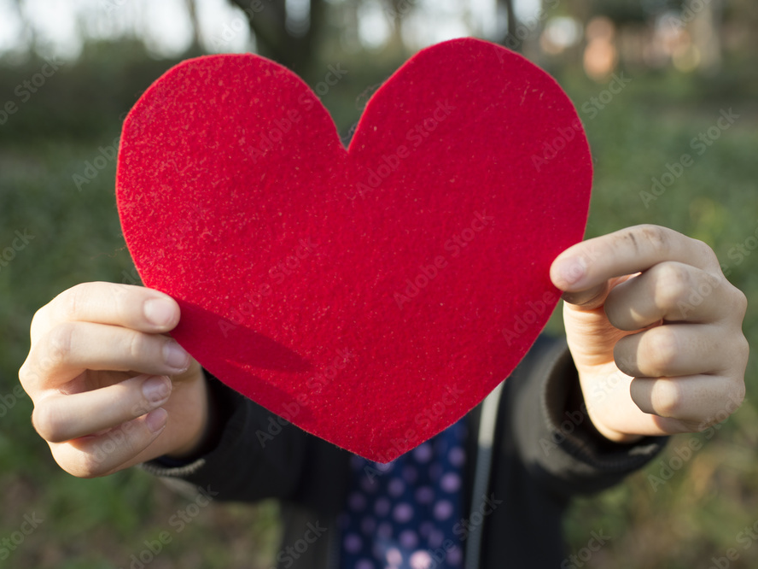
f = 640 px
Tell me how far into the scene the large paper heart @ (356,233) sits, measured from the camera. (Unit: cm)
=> 26.5cm, roughly.
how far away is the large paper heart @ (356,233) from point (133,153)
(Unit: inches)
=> About 3.7in apart.
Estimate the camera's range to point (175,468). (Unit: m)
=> Estimated at 0.346m.
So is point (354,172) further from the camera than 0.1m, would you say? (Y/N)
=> Y
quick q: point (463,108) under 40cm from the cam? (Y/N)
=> Y
